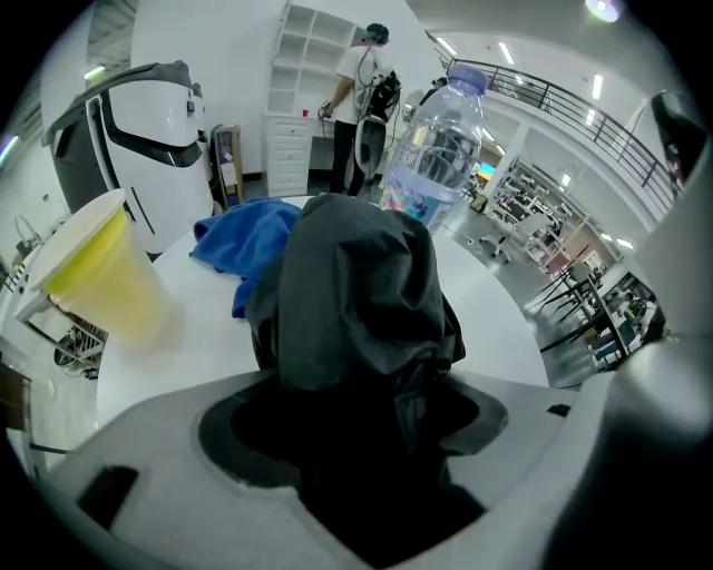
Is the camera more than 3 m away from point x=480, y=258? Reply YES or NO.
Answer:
NO
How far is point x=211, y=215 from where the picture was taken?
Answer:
0.76 m
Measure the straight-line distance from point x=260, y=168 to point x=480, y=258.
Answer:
2.83 m
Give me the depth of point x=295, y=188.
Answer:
1.51 m
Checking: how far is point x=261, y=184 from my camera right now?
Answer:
1.59 m
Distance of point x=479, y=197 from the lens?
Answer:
3.29 m
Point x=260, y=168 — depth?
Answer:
1.58 m
